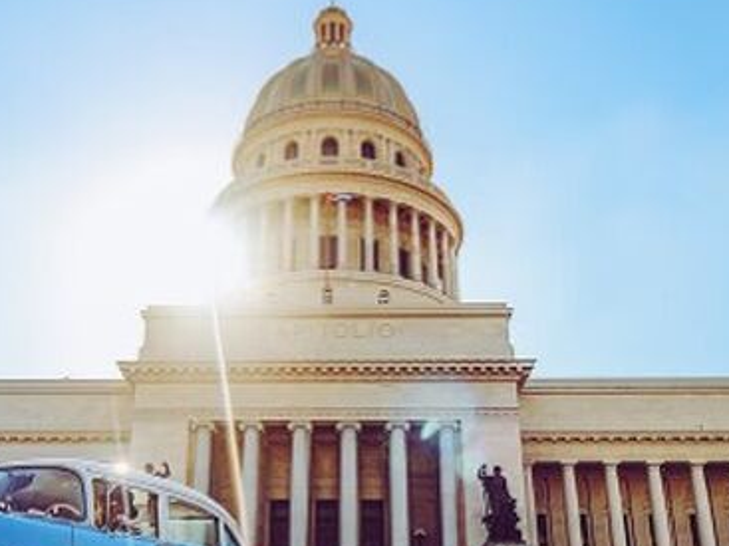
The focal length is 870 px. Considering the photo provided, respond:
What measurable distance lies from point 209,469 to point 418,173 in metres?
25.5

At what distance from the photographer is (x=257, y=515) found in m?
38.3

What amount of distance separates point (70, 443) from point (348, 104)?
28.0 meters

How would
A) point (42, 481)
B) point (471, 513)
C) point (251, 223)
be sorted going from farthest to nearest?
1. point (251, 223)
2. point (471, 513)
3. point (42, 481)

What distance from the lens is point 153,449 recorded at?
38.9 m

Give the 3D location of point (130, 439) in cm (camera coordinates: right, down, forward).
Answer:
(-1152, 821, 4183)

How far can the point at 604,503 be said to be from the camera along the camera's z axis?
43377 millimetres

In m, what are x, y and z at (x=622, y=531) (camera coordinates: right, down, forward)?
(12.28, 12.39, 41.44)

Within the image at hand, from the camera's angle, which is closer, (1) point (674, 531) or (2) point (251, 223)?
(1) point (674, 531)

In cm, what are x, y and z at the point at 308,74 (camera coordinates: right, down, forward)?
(-391, -1345, 6107)

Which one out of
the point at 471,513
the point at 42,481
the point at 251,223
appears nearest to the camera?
the point at 42,481

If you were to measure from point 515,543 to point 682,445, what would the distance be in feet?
59.2

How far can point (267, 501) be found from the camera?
3993 cm

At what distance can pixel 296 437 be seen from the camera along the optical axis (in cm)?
3935

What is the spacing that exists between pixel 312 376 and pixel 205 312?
6.28 m

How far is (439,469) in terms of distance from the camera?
39.6 m

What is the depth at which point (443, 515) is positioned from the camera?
124 ft

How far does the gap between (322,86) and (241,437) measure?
2876 cm

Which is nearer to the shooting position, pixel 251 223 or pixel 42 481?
pixel 42 481

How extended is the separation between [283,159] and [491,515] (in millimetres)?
33773

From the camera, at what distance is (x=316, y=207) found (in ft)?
175

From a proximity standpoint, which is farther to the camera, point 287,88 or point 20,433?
point 287,88

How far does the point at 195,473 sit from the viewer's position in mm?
38758
